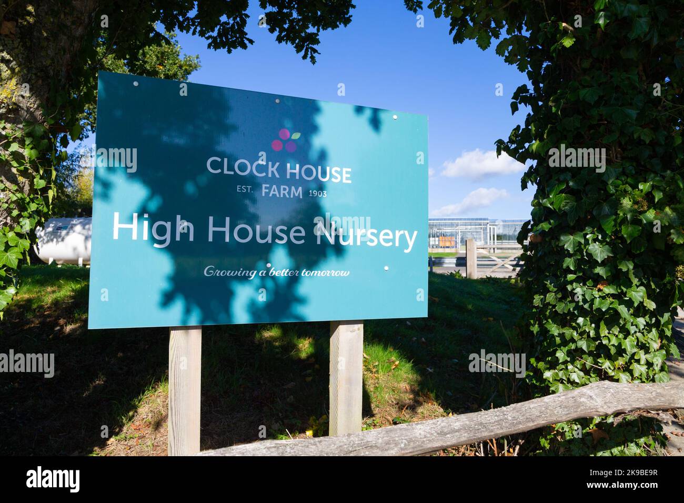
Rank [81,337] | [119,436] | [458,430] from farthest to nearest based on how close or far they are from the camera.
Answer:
[81,337] → [119,436] → [458,430]

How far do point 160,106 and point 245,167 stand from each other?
2.20ft

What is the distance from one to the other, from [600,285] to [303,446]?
2.48 metres

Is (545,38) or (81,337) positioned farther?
(81,337)

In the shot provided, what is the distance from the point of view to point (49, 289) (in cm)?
695

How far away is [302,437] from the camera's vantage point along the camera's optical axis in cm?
448

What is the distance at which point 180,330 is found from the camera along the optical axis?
3.01 metres

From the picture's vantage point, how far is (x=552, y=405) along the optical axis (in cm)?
302

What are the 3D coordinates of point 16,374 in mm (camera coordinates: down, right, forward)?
(1434, -3806, 5262)

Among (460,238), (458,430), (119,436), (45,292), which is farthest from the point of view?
(460,238)

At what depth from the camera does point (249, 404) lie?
496cm

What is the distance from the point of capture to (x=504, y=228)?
4775 centimetres

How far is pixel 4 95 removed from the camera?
297cm

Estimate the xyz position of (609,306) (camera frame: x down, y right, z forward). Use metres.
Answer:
(0.40, 1.96, 3.30)

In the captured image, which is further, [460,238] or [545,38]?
[460,238]

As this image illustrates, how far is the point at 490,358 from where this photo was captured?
592cm

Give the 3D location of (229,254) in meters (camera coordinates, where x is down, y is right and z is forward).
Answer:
(0.02, -0.77, 3.10)

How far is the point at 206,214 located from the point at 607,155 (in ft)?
9.86

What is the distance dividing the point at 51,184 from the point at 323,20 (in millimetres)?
4774

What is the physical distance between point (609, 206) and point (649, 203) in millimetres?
282

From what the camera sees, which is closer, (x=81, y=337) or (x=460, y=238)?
(x=81, y=337)

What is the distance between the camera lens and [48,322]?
19.7ft

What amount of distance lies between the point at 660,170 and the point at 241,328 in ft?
16.2
